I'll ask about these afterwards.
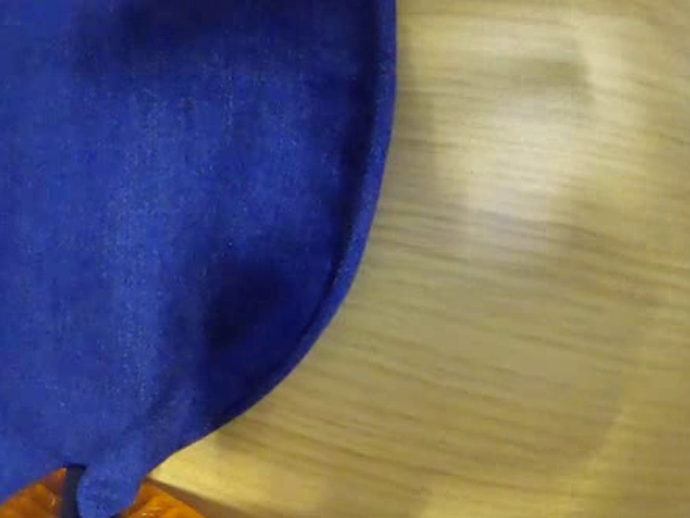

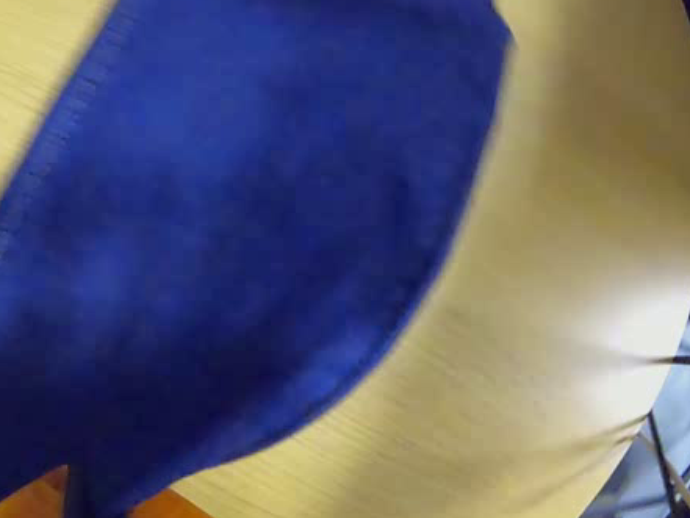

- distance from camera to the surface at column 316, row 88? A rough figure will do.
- roughly 17 cm
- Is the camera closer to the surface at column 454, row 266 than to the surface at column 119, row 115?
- no
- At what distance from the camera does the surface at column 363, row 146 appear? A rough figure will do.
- roughly 17 cm
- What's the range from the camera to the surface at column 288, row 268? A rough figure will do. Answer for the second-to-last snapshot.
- roughly 10 cm
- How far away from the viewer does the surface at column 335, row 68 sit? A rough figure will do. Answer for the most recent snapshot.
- roughly 17 cm
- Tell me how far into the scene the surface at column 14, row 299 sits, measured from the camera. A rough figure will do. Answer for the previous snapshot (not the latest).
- roughly 11 cm
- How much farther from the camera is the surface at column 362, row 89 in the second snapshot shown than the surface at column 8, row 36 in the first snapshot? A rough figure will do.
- 7 cm
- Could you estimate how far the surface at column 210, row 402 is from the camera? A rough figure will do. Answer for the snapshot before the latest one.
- roughly 10 cm
